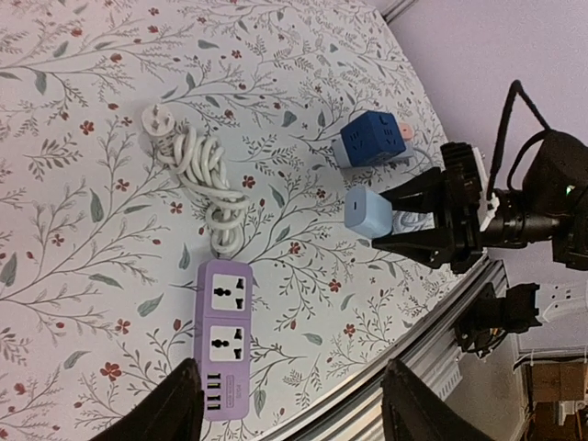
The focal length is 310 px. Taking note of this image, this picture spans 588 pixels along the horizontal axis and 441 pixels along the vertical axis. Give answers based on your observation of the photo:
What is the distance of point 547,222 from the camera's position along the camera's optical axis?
242mm

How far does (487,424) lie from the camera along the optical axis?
19.93 inches

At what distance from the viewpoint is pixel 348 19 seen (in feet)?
1.973

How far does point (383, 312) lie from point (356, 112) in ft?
1.075

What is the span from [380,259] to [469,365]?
331 mm

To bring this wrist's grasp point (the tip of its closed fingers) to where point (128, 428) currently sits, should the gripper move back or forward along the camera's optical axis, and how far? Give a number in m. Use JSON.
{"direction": "back", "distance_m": 0.040}

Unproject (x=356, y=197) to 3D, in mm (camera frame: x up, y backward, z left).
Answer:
(16, -286, -61)

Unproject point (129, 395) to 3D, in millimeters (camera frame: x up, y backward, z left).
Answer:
(-171, -237, 154)

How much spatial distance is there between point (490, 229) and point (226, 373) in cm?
28.3

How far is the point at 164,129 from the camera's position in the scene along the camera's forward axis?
286 mm

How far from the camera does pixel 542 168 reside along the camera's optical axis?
20.5 centimetres

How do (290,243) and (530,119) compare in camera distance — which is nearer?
(290,243)

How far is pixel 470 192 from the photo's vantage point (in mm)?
208

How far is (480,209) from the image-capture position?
0.246m

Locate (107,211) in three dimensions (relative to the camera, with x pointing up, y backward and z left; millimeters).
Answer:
(4, -275, 181)

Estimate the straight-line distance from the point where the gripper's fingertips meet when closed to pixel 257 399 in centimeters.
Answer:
25.7

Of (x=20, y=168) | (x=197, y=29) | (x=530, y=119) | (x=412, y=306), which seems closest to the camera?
(x=20, y=168)

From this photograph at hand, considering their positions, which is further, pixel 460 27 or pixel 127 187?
pixel 460 27

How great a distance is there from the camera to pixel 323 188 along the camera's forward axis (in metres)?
0.424

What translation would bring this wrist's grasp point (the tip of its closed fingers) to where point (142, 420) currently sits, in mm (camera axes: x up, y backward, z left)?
(5, 36, 35)

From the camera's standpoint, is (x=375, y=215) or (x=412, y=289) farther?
(x=412, y=289)

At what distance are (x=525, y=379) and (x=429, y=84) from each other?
88.4 cm

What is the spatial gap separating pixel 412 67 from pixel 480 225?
0.598 metres

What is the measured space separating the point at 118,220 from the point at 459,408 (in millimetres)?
642

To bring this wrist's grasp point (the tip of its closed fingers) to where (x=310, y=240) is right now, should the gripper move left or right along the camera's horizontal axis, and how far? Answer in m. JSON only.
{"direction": "right", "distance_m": 0.024}

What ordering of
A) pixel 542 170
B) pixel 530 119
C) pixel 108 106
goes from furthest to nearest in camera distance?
pixel 530 119, pixel 108 106, pixel 542 170

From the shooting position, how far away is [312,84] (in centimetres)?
47.2
